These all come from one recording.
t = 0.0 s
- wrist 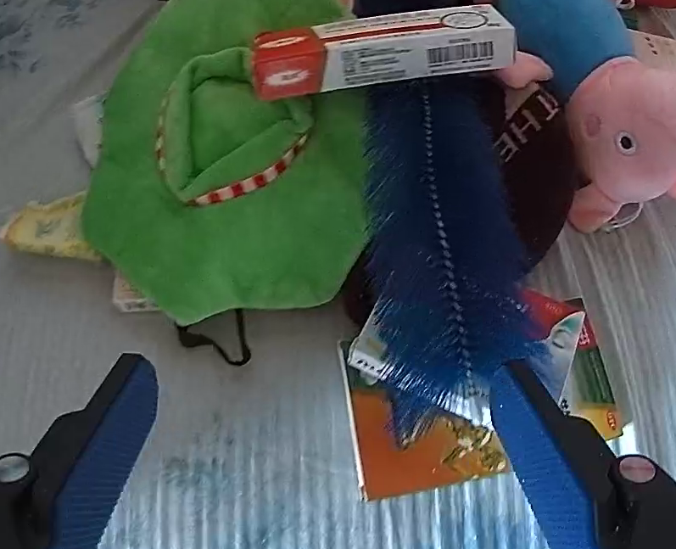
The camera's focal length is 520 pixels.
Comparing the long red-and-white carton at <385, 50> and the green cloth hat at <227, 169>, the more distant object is the green cloth hat.
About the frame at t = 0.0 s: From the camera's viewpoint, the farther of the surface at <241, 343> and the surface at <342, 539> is the surface at <241, 343>.
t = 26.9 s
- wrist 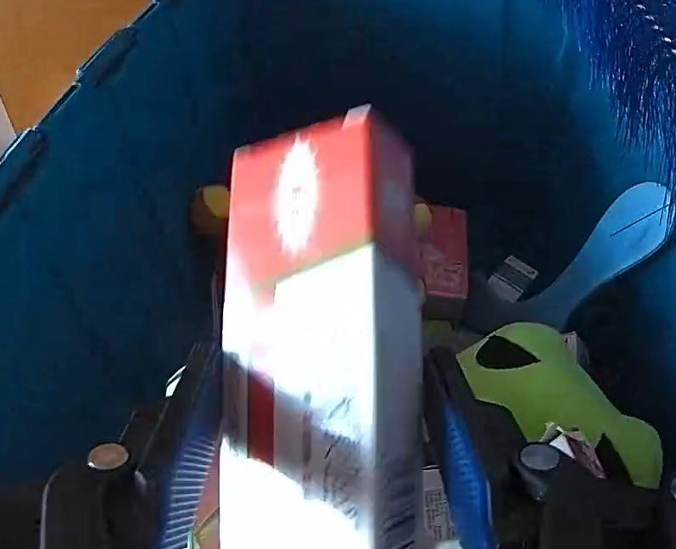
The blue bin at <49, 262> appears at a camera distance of 0.229 m.
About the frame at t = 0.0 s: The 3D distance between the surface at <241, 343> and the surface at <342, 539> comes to 0.128 m.
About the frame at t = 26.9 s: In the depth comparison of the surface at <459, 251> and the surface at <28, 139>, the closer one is the surface at <28, 139>.
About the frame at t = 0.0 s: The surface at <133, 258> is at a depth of 0.274 m.
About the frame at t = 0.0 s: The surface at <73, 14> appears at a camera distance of 0.465 m.
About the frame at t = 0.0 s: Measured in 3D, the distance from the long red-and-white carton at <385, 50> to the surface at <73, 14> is 0.438 m.
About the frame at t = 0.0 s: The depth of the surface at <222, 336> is 0.309 m.
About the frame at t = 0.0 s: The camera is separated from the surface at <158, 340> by 0.307 m.
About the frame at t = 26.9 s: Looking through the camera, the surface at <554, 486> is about 0.074 m away.
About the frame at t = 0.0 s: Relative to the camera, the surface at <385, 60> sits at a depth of 0.221 m.
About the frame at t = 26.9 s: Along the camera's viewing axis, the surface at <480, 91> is 0.485 m out.
